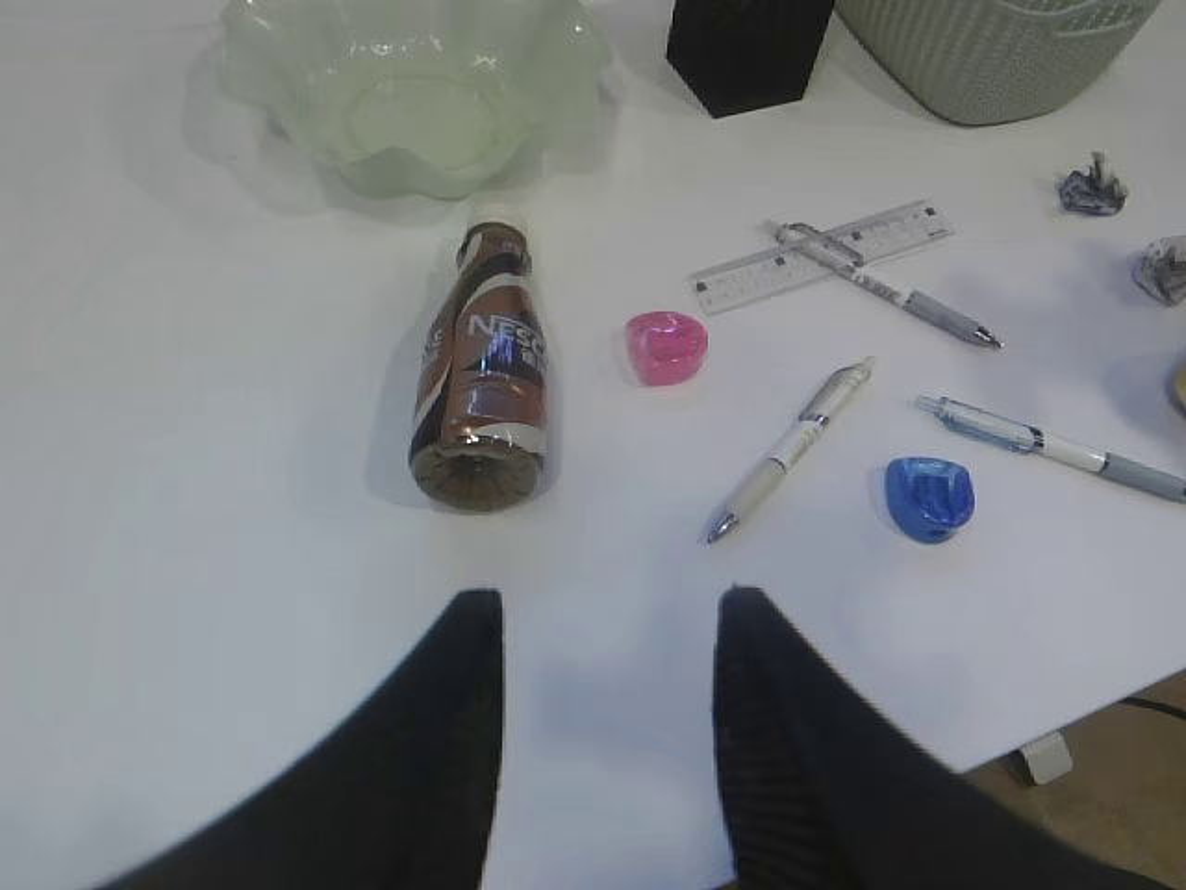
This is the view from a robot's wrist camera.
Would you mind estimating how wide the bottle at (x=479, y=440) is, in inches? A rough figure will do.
2
